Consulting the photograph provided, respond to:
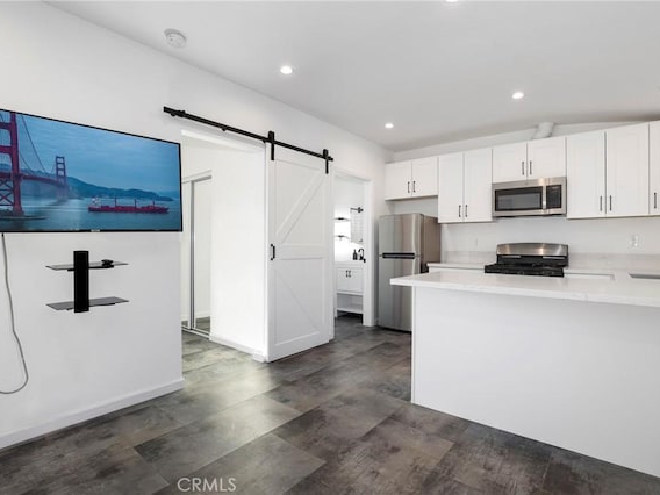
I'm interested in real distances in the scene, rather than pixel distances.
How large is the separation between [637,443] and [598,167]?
3.08 m

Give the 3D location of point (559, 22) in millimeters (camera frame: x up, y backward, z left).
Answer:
(1530, -2344, -1561)

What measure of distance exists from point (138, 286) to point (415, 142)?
13.7 ft

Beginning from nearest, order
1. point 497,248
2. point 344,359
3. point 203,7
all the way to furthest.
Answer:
point 203,7, point 344,359, point 497,248

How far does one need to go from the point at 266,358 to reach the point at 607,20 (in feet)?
12.6

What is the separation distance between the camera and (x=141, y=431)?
221cm

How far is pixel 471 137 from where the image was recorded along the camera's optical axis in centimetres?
491

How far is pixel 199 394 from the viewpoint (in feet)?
9.08

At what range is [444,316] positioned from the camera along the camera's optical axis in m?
2.53

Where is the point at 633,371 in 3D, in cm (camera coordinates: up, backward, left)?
(-68, -189, -166)

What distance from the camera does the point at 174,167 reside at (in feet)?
8.57

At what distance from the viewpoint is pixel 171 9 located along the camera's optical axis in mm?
2233

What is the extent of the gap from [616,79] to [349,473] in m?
3.89

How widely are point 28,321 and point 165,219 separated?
1.03 metres

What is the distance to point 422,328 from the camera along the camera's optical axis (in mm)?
2639

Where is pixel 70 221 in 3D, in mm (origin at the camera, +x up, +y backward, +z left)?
(163, -2137, 1620)

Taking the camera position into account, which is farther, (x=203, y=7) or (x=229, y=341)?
(x=229, y=341)

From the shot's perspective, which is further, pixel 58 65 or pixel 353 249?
pixel 353 249

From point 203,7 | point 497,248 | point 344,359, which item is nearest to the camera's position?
point 203,7

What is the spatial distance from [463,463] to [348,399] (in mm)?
989

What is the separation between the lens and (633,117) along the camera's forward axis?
155 inches

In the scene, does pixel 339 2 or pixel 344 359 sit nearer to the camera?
pixel 339 2

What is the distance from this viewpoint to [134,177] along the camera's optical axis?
242 cm
